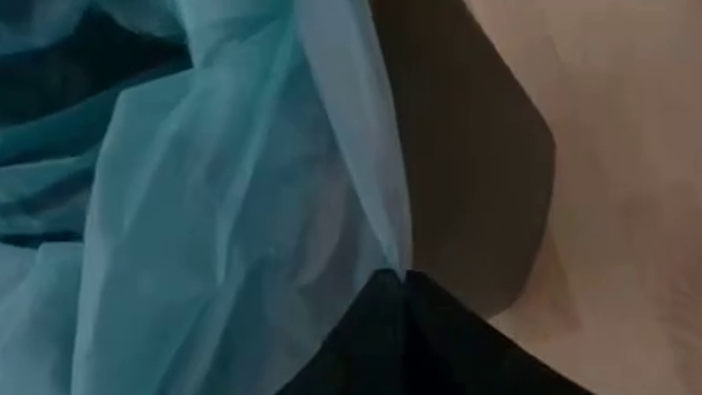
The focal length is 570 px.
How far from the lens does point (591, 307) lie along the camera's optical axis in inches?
13.75

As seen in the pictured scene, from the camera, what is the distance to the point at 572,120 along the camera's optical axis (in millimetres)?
368

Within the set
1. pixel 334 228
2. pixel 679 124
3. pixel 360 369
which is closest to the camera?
pixel 360 369

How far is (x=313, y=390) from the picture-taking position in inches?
2.46

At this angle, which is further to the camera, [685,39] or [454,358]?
[685,39]

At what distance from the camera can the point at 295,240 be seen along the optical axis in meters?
0.126

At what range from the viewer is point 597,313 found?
0.348 meters

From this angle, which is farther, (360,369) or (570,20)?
(570,20)

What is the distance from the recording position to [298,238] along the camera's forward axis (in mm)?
126

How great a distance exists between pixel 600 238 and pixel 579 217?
0.060 feet

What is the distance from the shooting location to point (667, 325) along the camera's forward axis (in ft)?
1.075

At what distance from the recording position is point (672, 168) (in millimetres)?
335

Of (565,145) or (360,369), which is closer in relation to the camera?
(360,369)

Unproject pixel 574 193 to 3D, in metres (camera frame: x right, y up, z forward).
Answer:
(0.143, 0.003, 0.363)

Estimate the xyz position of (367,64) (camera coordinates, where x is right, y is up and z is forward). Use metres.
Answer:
(0.003, 0.027, 0.115)

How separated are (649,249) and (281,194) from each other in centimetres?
28.7

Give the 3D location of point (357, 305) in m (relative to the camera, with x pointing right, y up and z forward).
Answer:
(0.001, -0.017, 0.089)

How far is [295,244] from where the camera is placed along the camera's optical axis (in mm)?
126

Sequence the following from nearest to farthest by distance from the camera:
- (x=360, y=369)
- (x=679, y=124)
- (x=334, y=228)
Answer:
(x=360, y=369), (x=334, y=228), (x=679, y=124)

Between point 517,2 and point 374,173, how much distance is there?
330 millimetres

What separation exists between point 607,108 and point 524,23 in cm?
8.3

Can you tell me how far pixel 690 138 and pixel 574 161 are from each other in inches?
2.62

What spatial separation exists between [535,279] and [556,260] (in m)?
0.019
